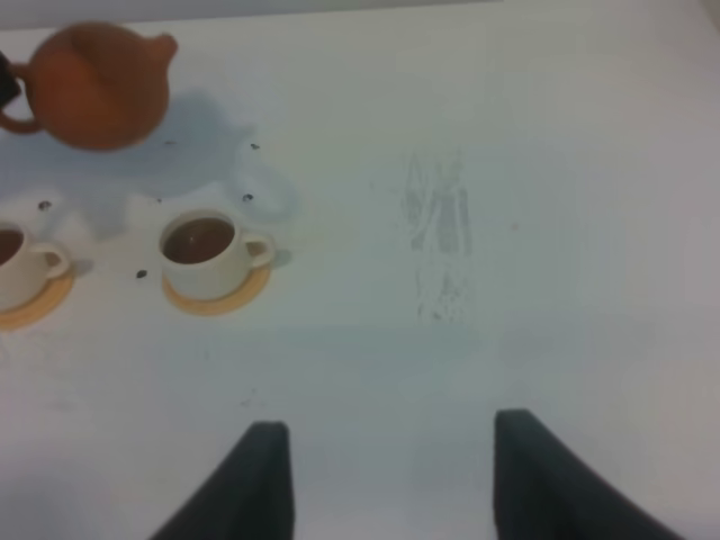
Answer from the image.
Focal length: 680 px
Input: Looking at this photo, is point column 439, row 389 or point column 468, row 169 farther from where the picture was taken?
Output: Point column 468, row 169
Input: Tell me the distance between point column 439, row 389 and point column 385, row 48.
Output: 37.2 centimetres
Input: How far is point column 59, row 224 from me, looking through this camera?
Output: 51.5 centimetres
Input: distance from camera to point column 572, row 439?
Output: 36.5 centimetres
